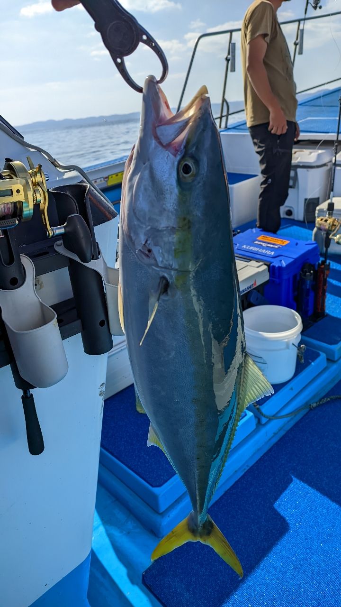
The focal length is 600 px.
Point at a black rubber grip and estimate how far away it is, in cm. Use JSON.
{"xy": [32, 426], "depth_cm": 127.9}
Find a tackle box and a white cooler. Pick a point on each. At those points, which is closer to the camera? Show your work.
Tackle box: at (278, 262), depth ≈ 258.0 cm
White cooler: at (308, 183), depth ≈ 399.1 cm
Compare the depths: 258.0 < 399.1
Closer to the camera: tackle box
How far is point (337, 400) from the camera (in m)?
2.329
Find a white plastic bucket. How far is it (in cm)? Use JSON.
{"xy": [273, 340], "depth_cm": 221.3}
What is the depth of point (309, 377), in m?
2.356
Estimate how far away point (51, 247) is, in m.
1.277
